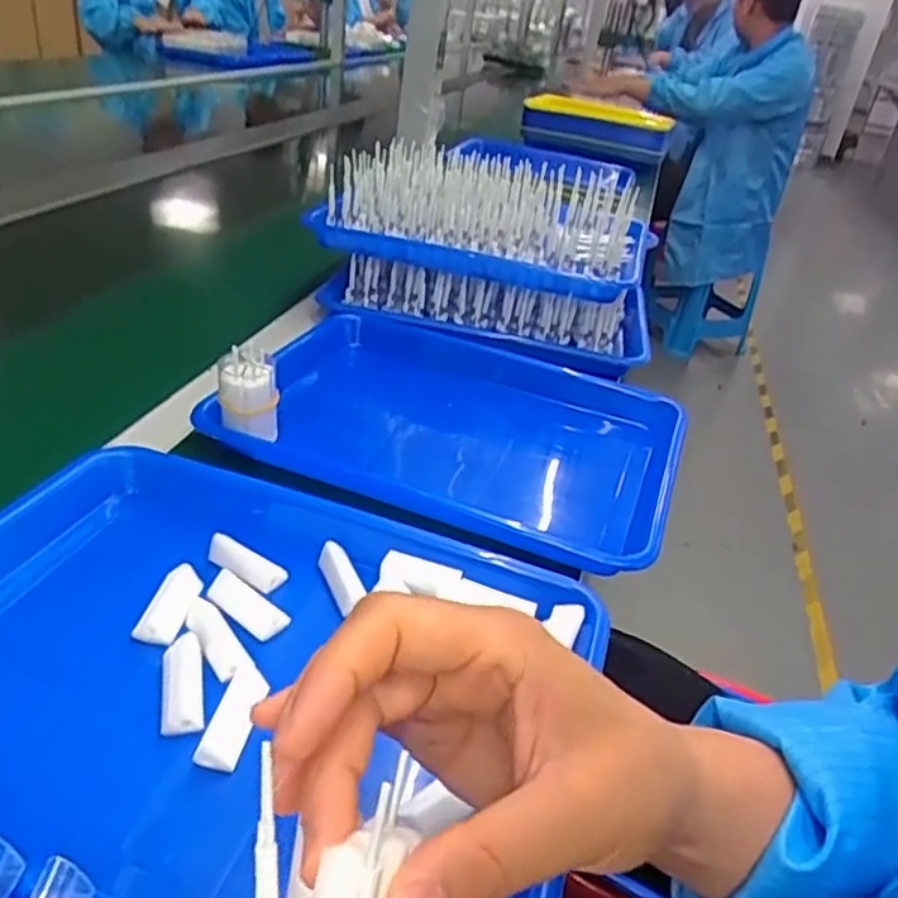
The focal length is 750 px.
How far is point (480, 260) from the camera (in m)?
0.75
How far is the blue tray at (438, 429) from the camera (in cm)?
60.1
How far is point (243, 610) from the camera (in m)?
0.40
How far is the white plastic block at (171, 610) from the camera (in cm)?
39.4
